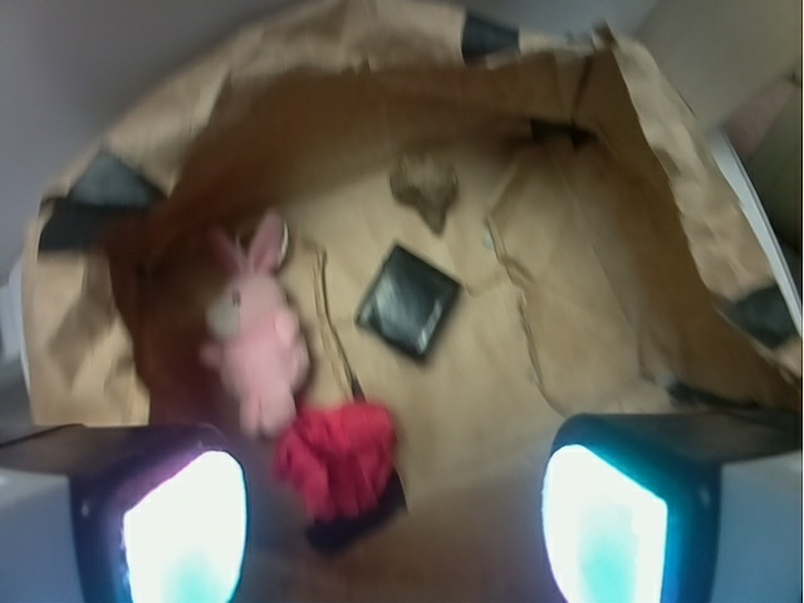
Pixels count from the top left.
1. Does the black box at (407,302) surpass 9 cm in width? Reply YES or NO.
NO
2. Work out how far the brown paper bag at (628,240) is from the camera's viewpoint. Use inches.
8.7 in
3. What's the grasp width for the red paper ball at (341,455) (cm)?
5.7 cm
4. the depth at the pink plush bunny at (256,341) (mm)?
194 mm
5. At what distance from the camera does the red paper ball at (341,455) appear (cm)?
18.8 cm
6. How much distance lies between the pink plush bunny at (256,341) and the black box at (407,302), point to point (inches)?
3.0 in
